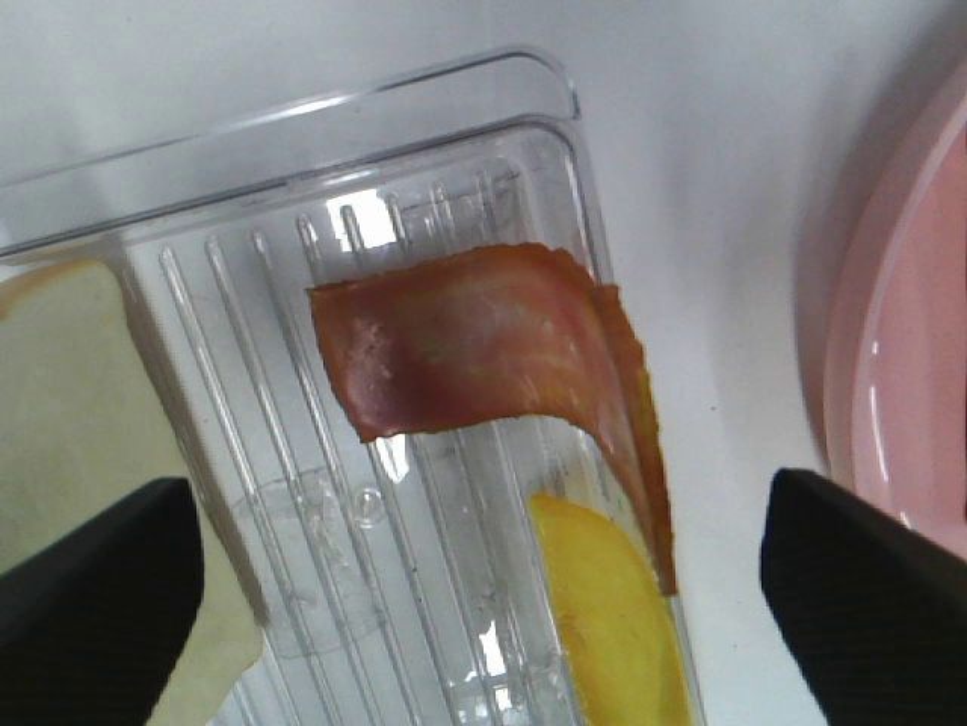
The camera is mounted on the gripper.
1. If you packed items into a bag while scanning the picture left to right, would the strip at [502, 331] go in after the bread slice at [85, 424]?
Yes
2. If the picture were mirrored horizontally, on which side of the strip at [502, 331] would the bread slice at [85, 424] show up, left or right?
Right
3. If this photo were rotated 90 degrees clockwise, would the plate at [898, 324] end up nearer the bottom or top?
Bottom
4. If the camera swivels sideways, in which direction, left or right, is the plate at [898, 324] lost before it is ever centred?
Left
